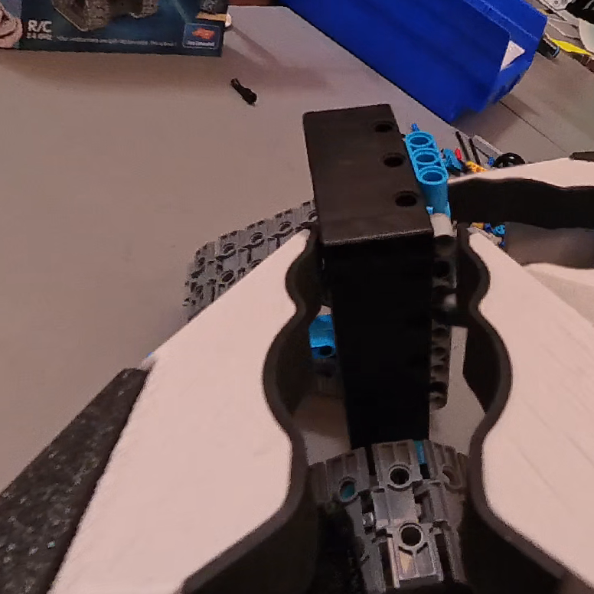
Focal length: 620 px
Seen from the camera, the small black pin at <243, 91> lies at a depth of 0.441 m.
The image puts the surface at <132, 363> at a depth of 0.251 m.
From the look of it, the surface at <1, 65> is 0.356 m from the camera.
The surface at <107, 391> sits 0.095 m from the camera.
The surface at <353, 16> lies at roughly 0.582 m from the camera.
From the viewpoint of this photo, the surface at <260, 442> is 0.082 m away.
